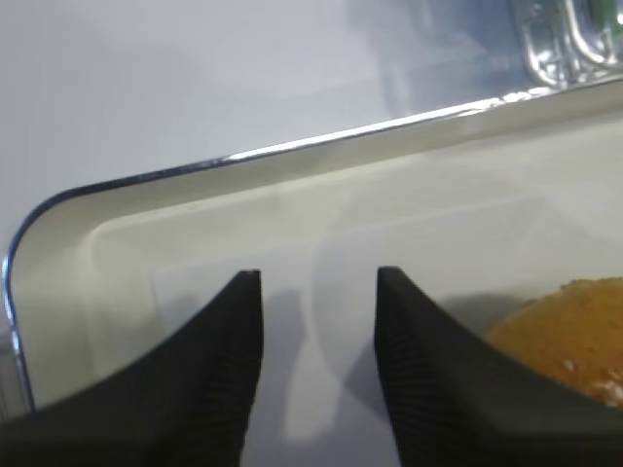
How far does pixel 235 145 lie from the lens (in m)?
0.176

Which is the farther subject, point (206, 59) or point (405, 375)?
point (206, 59)

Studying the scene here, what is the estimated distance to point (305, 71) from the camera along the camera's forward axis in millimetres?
176

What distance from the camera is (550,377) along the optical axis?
0.357 ft

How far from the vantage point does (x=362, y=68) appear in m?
0.176

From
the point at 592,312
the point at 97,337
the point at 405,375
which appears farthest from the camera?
the point at 97,337

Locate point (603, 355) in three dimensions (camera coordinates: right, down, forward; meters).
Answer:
(0.065, 0.032, 0.107)

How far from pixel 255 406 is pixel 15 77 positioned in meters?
0.150

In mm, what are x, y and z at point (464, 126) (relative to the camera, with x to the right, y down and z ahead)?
(51, -28, 161)

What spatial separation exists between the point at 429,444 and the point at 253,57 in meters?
0.144

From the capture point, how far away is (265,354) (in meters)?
0.175

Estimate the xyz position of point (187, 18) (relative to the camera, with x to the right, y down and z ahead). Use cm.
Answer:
(-4.6, -7.1, 17.7)

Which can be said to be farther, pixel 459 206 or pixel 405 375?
pixel 459 206

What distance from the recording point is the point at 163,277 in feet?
0.572

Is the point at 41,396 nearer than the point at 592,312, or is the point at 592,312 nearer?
the point at 592,312

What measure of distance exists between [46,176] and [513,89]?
174 millimetres

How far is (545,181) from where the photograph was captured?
17.4cm

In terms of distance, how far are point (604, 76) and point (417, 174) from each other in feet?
0.207

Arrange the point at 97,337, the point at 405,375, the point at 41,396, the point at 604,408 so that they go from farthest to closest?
the point at 97,337
the point at 41,396
the point at 405,375
the point at 604,408

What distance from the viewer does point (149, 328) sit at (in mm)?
175

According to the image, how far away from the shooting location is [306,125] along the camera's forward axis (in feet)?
0.578

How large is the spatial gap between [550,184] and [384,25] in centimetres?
8.4

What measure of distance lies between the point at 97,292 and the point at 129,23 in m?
0.099
